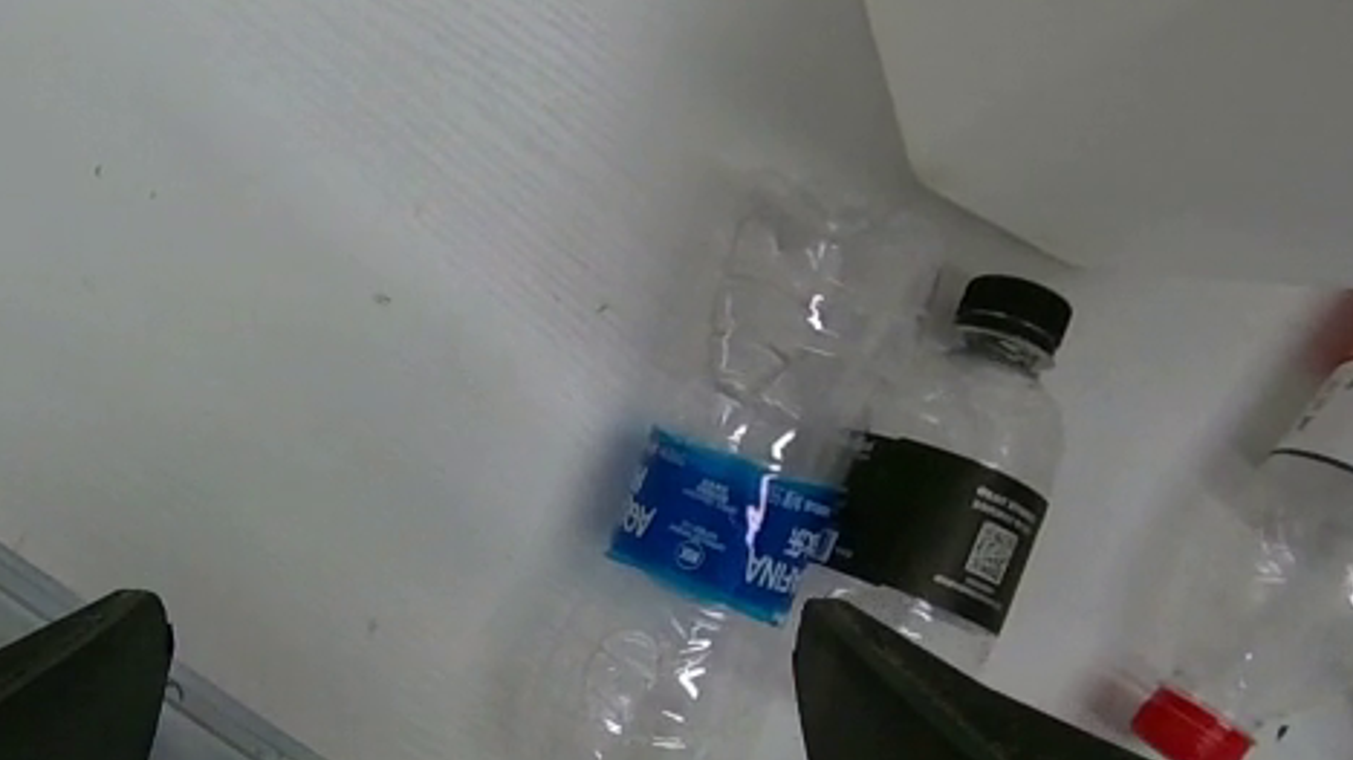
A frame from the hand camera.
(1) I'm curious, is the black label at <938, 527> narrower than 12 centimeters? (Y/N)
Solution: Y.
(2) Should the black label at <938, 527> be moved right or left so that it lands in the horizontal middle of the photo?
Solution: Left.
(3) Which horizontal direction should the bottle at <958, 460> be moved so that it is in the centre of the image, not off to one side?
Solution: Left.
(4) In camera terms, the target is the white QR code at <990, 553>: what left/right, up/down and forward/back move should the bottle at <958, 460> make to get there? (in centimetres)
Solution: 0.9 centimeters right, 2.6 centimeters down and 0.0 centimeters back.
